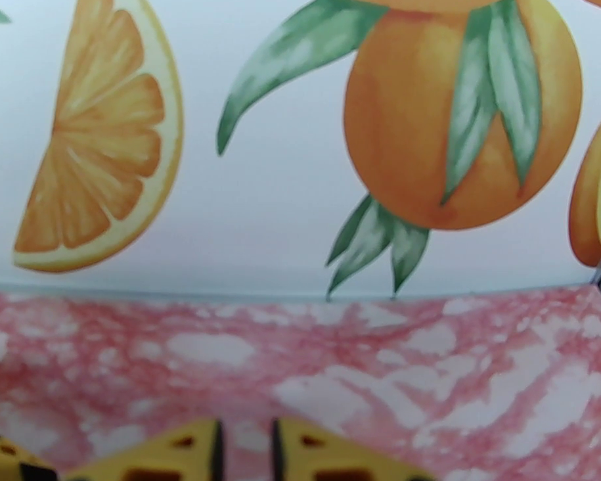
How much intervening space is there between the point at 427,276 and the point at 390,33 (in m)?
0.28

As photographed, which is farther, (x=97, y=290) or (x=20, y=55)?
(x=97, y=290)

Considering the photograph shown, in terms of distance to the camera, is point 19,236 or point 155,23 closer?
point 155,23

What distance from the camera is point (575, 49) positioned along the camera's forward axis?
336 millimetres

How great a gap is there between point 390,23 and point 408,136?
0.354 ft

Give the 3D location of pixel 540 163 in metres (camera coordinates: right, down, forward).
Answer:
(0.266, -0.080, 0.416)

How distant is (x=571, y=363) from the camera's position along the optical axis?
412mm

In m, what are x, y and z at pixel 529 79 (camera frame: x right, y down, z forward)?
(0.228, -0.151, 0.357)

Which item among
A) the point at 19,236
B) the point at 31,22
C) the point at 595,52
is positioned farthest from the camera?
the point at 19,236

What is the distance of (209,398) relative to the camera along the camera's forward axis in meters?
0.37

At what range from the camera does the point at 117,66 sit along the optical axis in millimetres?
326

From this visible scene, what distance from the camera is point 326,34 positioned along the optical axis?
1.074 feet

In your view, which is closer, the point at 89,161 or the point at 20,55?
the point at 20,55

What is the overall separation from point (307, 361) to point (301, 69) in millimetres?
266

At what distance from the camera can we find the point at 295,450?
0.07 metres

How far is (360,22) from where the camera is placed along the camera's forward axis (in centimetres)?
32.1

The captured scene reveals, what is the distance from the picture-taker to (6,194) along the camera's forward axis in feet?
1.28

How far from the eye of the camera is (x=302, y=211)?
432mm

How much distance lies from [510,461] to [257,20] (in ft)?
1.45

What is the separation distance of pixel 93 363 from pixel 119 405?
5.9 cm

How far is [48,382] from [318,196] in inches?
12.68

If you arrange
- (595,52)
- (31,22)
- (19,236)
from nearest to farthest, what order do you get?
(31,22), (595,52), (19,236)

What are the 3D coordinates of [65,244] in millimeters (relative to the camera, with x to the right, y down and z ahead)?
(-259, 6, 436)
